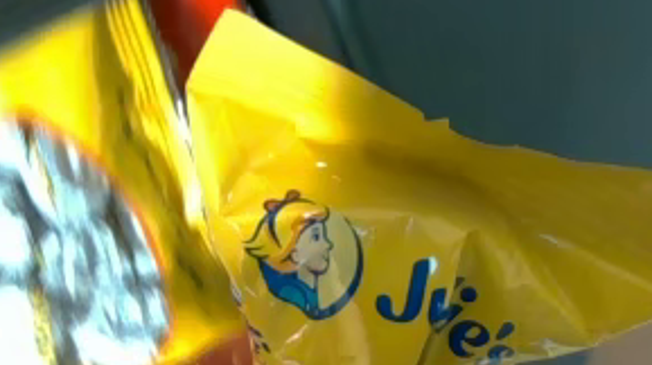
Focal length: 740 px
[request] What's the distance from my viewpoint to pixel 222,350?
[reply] 20.8 cm.
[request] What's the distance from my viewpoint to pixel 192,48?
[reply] 18.7 cm.
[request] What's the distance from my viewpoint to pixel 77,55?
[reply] 14.8 cm.
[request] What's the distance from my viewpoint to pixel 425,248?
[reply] 7.5 cm.
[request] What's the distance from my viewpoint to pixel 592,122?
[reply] 23.1 cm.
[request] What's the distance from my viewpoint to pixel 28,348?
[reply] 17.1 cm.
